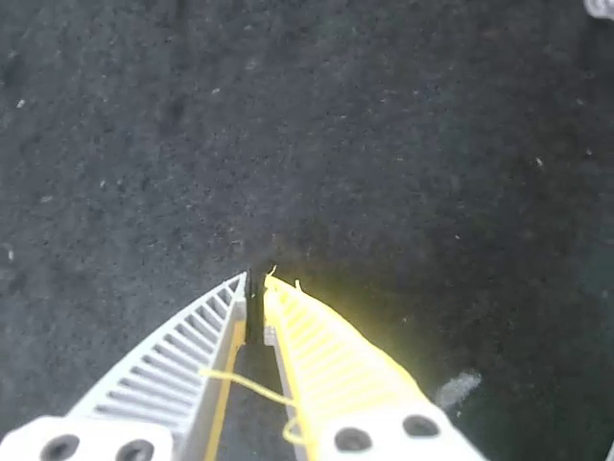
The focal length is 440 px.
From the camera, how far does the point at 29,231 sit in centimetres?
14.2

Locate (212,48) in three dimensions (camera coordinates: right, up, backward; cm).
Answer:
(-2.6, 5.4, -13.6)

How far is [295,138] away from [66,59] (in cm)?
7.8

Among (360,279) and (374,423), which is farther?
(360,279)

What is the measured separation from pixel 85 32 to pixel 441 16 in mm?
111

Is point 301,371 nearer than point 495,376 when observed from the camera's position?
Yes

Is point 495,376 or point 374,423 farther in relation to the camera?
point 495,376

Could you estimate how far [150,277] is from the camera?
13.8cm

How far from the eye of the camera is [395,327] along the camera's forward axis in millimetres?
132

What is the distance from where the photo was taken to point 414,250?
5.18 inches

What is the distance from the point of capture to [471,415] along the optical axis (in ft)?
0.431

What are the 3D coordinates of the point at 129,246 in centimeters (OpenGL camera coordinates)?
(-5.3, -0.7, -13.9)

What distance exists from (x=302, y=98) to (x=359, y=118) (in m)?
0.018

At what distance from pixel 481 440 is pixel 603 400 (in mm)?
38

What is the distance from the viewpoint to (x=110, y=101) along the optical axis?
13.9 centimetres

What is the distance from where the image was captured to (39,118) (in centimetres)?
14.1

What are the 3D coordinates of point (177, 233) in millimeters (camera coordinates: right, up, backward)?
(-37, -3, -137)

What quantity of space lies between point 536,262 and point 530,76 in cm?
5.5

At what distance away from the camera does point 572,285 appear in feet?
0.421

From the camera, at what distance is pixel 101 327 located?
14.0 cm

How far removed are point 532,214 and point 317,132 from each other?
0.068 m
